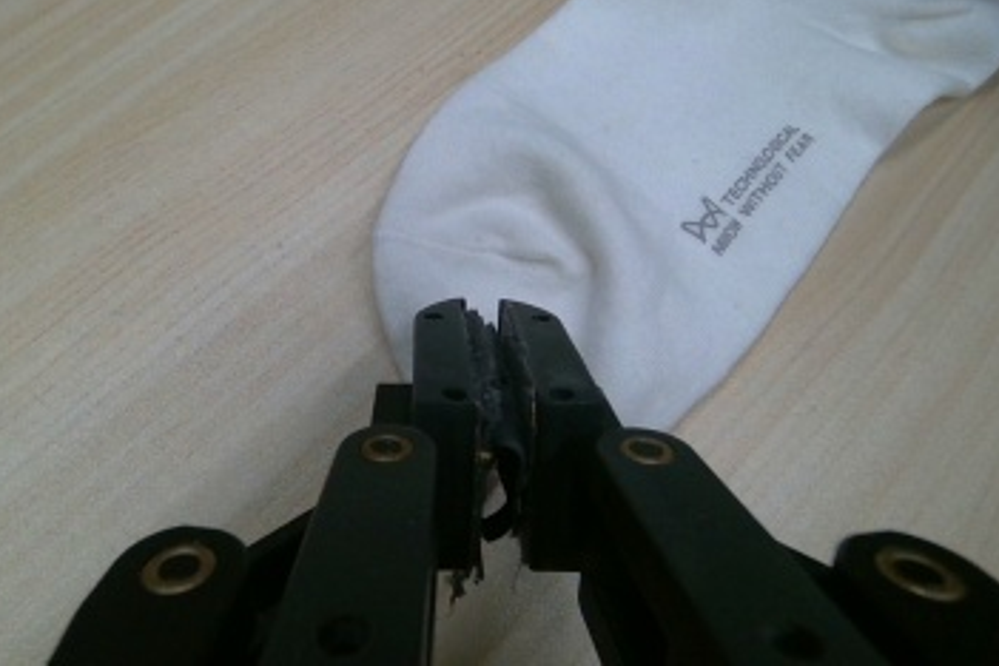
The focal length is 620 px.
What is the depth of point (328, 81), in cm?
14.2
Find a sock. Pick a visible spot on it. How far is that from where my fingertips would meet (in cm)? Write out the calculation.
Where the fingertips would meet: at (482, 365), depth ≈ 11.4 cm
Sock: at (633, 175), depth ≈ 13.7 cm
Ahead = object depth − fingertip depth = 13.7 − 11.4 = 2.3 cm
Right of the fingertips ≈ 3.6 cm
Down from the fingertips ≈ -4.1 cm
Distance = √(ahead² + right² + down²) = √(2.3² + 3.6² + (-4.1)²) = 5.9 cm
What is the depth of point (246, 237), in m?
0.125
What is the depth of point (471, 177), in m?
0.123
